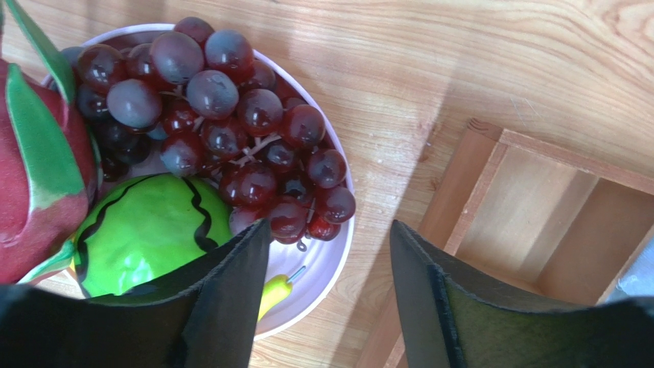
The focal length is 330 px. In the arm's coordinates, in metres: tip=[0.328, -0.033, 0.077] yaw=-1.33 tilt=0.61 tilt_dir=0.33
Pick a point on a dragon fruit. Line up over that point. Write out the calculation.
Dragon fruit: pixel (48, 160)
Spot straight below the gripper: (333, 212)
Error right in the picture ≈ -0.111 m
Error up in the picture ≈ 0.033 m
Picture right, in the arm's axes = (cos(yaw), sin(yaw)) = (cos(-1.33), sin(-1.33)) = (0.238, -0.971)
Picture up, in the arm's axes = (-sin(yaw), cos(yaw)) = (0.971, 0.238)
Move = error right × picture right + error up × picture up = -0.111 × (0.238, -0.971) + 0.033 × (0.971, 0.238) = (0.006, 0.116) m
Goal = tip + move = (0.328, -0.033) + (0.006, 0.116) = (0.334, 0.083) m
Distance to move = √(0.006² + 0.116²) = 0.116 m
Lined up to begin with (within 0.02 m)? 0.116 ≥ 0.02, so no
